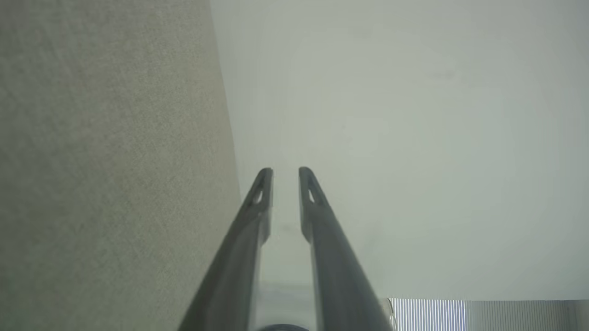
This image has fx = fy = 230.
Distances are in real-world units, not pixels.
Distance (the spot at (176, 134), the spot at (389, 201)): 25.1 inches.
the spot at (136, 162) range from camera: 6.9 inches.
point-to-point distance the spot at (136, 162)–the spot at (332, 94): 19.4 inches.
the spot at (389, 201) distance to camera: 27.1 inches.
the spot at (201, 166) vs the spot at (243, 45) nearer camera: The spot at (201, 166).
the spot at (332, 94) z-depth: 22.9 inches.
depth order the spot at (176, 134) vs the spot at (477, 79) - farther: The spot at (477, 79).
